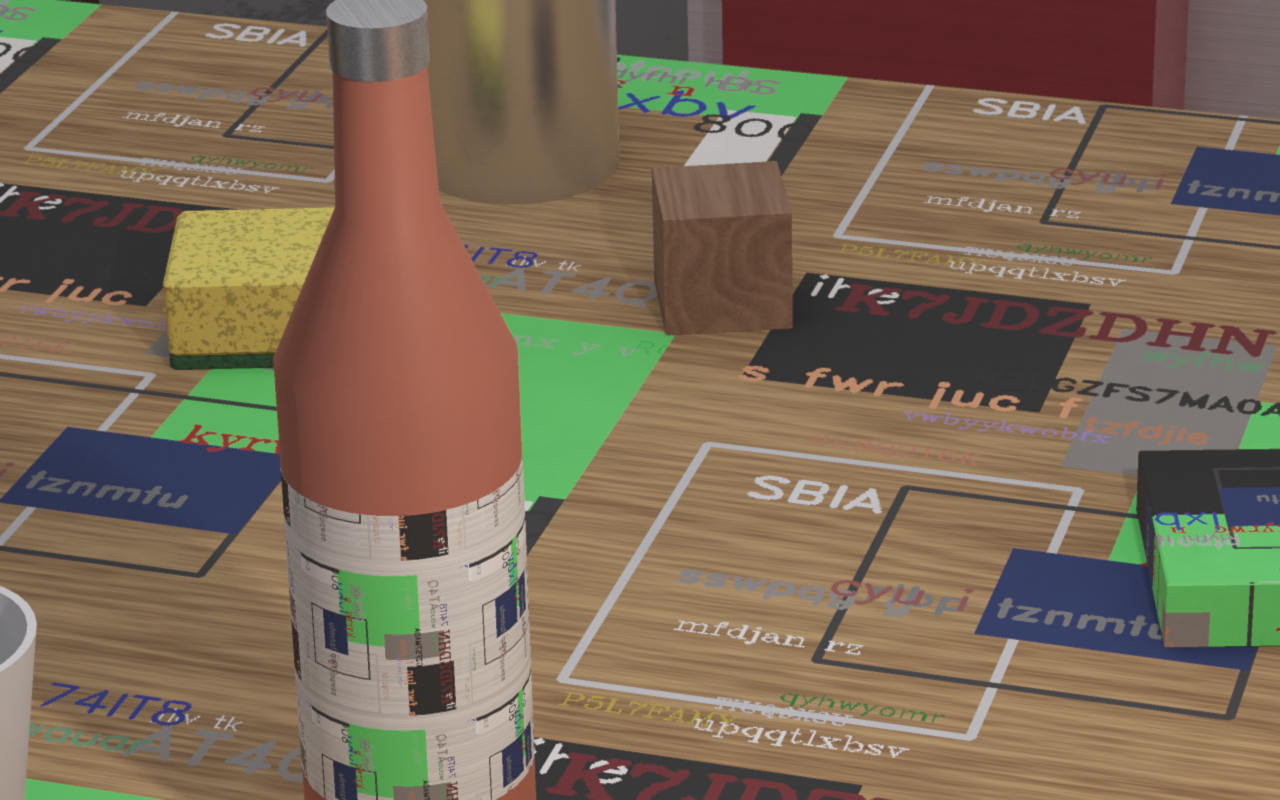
Q: Quick one: depth of the block near <722, 248> in metres? Tell me briefly.
A: 1.67 m.
Q: What's the z-distance of the spot at <735, 446> from the camera in metres? Tell me briefly.
A: 1.59 m from the camera.
Q: Camera distance of the spot at <1241, 759> in metres? Tell me briefly.
A: Its depth is about 1.38 m.
Q: Distance of the bottle near <401, 462> from camera < 3 m? (yes/no)
A: Yes.
Q: What's the distance from my viewpoint to the spot at <538, 546> in metres? Tell me briefly.
A: About 1.53 m.
Q: Say the depth of the spot at <551, 485>. In metres, please. Tell me briefly.
A: Maybe 1.57 m.
